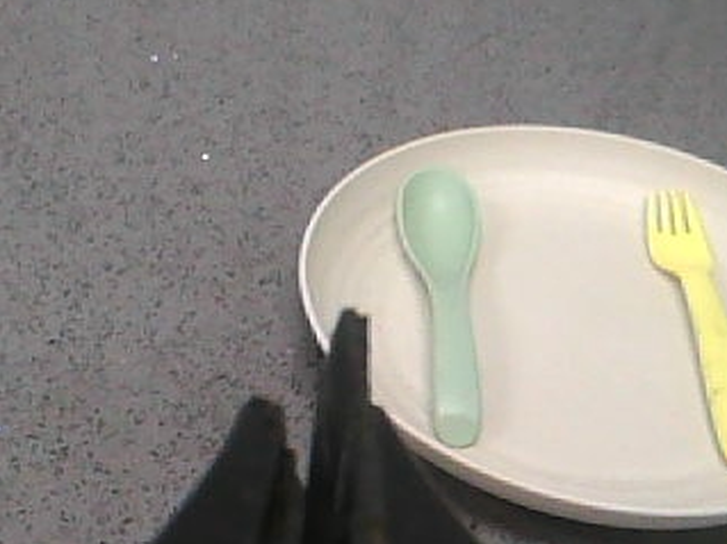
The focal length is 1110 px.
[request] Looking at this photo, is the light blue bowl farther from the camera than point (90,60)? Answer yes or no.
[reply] No light blue bowl in view, so I can't say.
[request] Tell me whether point (42,422) is closer to the camera than point (440,160). Answer yes or no.
[reply] Yes
[request] distance the yellow fork seen at (712,331) and point (616,283)
Report lengths in centimetres. Tell me briefly.
[reply] Approximately 5.0 centimeters.
[request] Point to the sage-green spoon.
[reply] (450,292)
[request] Between point (247,256) and point (108,44), how much farther out is the latter in centimetres? Answer in a sentence.
[reply] It's 13.9 centimeters deeper.
